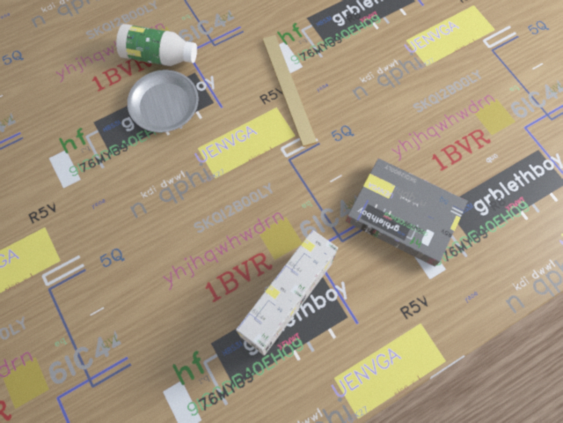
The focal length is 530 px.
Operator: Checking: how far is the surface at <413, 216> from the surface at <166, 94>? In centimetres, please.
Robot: about 42 cm
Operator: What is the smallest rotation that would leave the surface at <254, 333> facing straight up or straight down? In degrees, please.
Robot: about 0°
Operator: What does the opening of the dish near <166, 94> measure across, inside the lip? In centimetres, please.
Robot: about 10 cm
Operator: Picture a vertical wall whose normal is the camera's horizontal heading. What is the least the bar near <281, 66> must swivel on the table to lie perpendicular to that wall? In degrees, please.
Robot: about 18°
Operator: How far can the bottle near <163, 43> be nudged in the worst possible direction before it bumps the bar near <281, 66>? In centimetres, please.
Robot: about 11 cm
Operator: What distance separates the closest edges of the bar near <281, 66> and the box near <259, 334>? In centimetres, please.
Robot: about 16 cm
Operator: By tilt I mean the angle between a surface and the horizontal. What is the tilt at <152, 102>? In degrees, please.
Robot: about 0°
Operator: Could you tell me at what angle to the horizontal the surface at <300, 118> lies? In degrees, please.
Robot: about 0°
